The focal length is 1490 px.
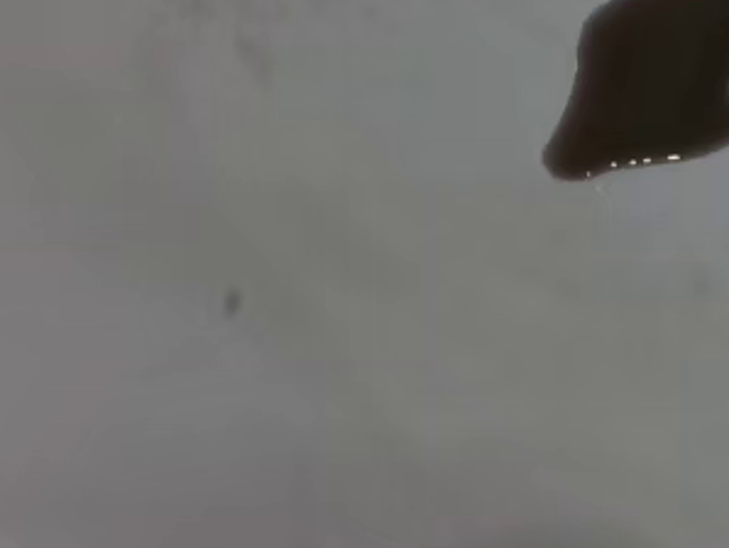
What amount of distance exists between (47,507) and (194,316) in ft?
0.154

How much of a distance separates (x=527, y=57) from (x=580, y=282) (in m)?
0.048

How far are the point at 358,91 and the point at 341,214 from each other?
0.026 m

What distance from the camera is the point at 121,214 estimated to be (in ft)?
1.000

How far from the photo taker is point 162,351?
0.984 feet

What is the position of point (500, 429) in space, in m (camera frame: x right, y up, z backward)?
(0.027, -0.031, -0.297)

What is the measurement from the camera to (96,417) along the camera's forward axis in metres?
0.298

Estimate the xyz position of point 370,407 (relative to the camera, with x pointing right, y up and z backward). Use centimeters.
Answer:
(0.1, -2.7, -29.8)

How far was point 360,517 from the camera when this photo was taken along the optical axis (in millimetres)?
294

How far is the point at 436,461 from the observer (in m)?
0.296

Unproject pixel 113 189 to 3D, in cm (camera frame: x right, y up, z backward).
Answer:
(-5.1, 1.7, -30.6)

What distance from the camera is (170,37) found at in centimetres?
31.0

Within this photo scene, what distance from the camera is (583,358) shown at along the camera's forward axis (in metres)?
0.300

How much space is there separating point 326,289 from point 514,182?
45 millimetres

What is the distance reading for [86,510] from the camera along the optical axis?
0.964 feet

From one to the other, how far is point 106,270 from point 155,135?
0.029 metres

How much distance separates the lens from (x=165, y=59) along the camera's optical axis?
31.0 cm
